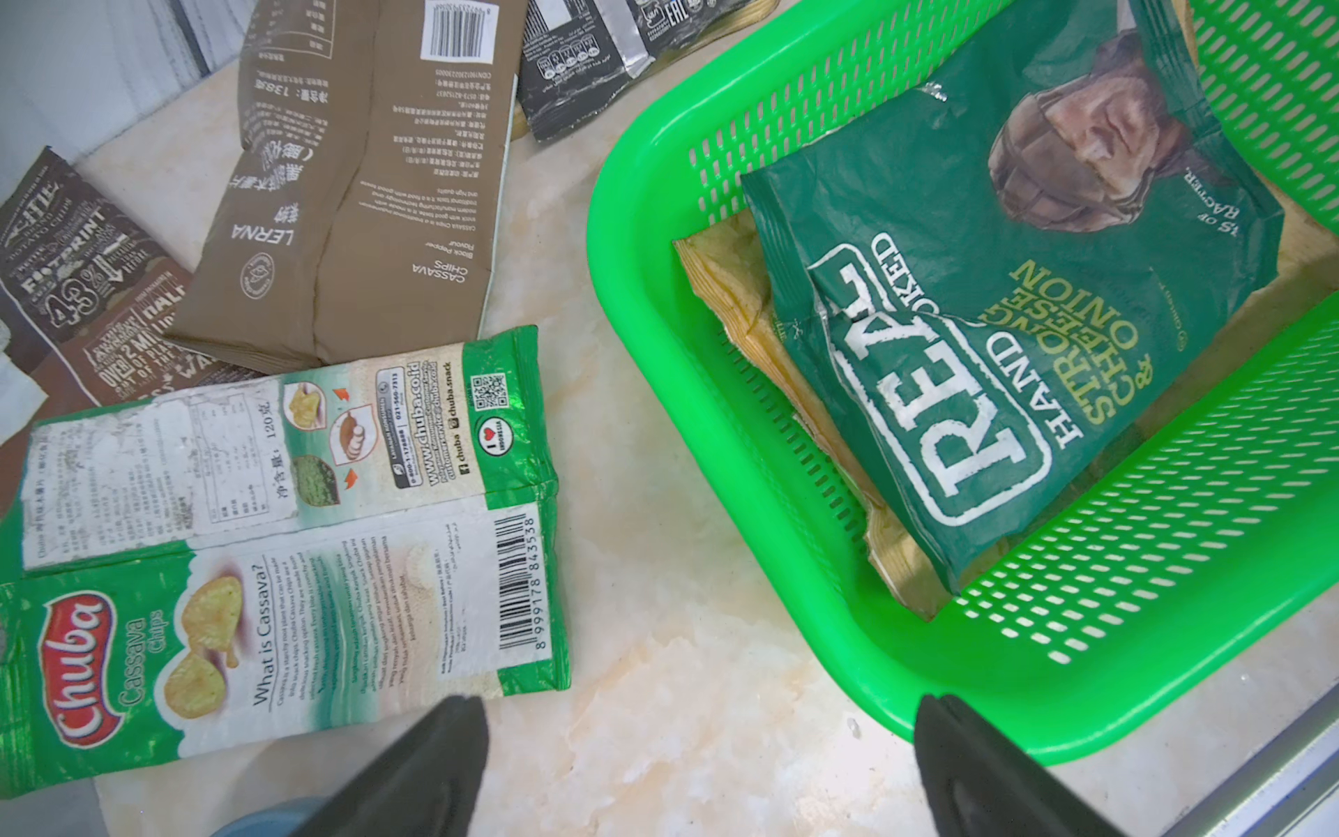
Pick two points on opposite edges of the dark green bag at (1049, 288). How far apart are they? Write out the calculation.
Real size ~ 17.4 cm
Opposite edges: (919, 87), (1134, 418)
Apparent size = sqrt((1134 - 919)**2 + (418 - 87)**2) = 395 px
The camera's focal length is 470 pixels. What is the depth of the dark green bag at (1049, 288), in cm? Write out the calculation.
Depth = focal length * real size / apparent size = 470 * 17.4 / 395 = 20.7 cm
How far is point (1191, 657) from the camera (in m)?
0.144
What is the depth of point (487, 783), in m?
0.235
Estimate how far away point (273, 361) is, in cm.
25.9
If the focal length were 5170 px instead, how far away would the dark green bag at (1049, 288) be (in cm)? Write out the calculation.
Depth = focal length * real size / apparent size = 5170 * 17.4 / 395 = 227.7 cm
